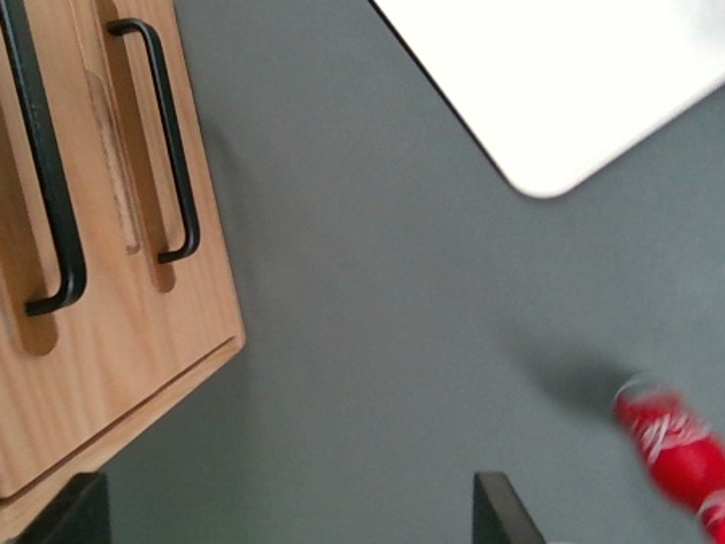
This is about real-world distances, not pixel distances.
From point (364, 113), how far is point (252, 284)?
183 millimetres

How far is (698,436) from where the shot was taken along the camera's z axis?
0.44m

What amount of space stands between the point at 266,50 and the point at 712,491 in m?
0.46

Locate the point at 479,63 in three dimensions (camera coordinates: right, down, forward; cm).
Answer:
(9.2, -16.6, 49.9)

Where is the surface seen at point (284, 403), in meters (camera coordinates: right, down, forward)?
(-0.074, 0.123, 0.581)

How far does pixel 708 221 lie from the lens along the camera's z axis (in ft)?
1.63

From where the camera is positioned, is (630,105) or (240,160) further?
(240,160)

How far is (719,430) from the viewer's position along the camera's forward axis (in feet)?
1.72

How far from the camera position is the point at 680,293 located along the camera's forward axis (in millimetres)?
510

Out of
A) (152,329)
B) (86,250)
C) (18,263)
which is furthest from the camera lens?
(152,329)

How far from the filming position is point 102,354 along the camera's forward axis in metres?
0.35

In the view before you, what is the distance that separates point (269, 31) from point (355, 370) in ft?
1.00

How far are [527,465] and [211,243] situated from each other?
1.110 feet

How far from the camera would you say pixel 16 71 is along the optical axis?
0.26 metres

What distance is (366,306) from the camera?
0.55 metres

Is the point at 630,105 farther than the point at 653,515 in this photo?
No

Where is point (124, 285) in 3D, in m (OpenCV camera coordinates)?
(-0.150, 0.009, 0.383)

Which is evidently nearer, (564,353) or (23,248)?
(23,248)

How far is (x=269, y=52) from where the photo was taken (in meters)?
0.53

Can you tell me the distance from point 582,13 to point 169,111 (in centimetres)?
31.9

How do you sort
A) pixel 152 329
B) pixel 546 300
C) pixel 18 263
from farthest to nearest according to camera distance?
pixel 546 300
pixel 152 329
pixel 18 263

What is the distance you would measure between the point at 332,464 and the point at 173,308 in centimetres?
23.5

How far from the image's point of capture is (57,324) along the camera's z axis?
0.31 metres
